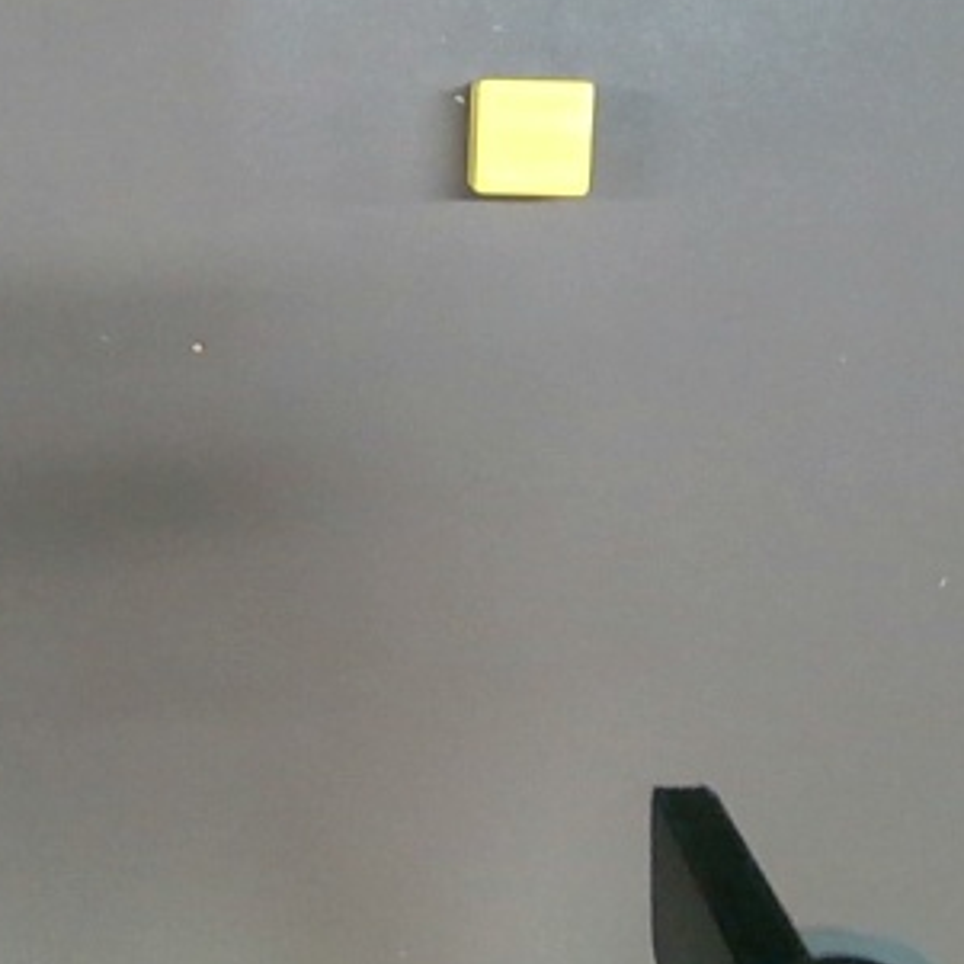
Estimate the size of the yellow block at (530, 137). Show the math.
Physical span: about 5.2 cm
Endpoints: (473, 135), (591, 140)
Span in the image = sqrt((591 - 473)^2 + (140 - 135)^2) = 118 px
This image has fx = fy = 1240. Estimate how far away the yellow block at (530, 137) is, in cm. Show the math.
Depth = focal length * physical span / span in the image = 1240 * 5.2 / 118 = 54.6 cm
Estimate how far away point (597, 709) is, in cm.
64.2
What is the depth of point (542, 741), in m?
0.65
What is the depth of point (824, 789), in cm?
64.9
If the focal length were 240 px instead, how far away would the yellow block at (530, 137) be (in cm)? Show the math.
Depth = focal length * physical span / span in the image = 240 * 5.2 / 118 = 10.6 cm
